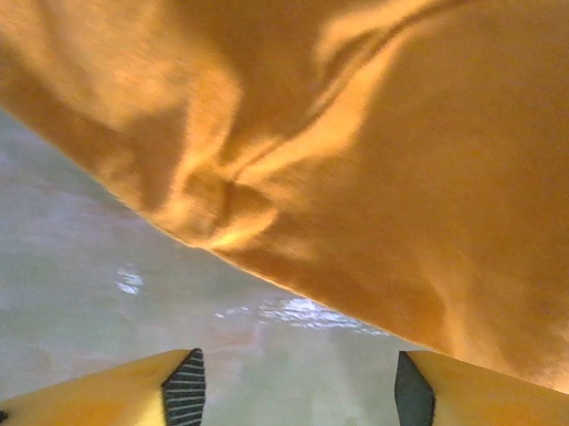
| distance camera to the orange shirt near 382,110 | 9.2 centimeters |
| the orange shirt near 382,110 to the surface at 157,252 dist | 6.4 centimeters |
| est. distance the surface at 334,227 to the surface at 376,152 | 2.1 centimeters |
